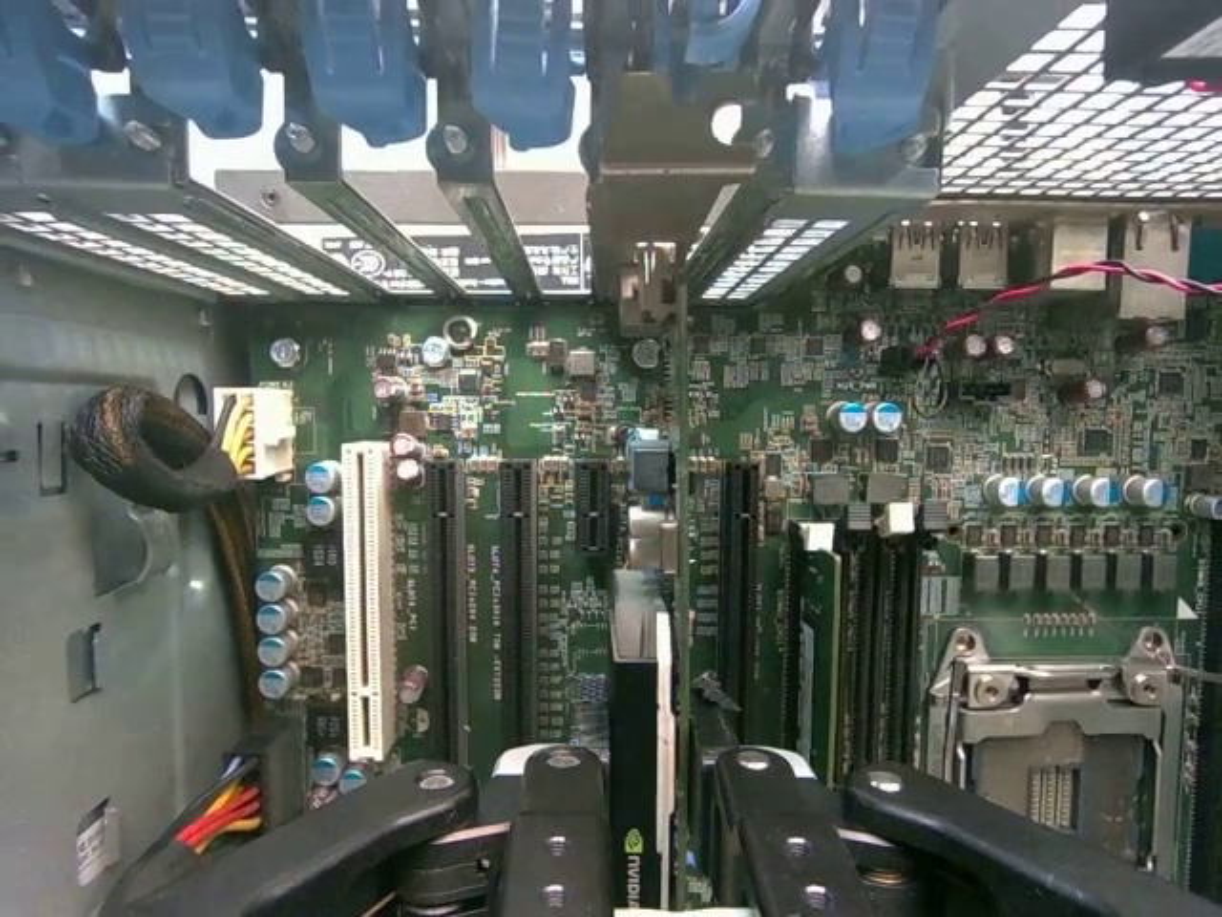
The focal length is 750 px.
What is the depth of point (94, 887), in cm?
15.7
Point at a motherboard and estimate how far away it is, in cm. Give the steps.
Pixel: (927, 554)
Opposite edges: (259, 541), (1208, 552)
Size in pixels = √((1208 − 259)² + (552 − 541)²) = 949 px
True size ≈ 27.4 cm
Depth = focal length × true size ÷ size in pixels = 750 × 27.4 ÷ 949 = 21.7 cm
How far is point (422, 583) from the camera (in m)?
0.21
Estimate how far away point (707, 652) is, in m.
0.21
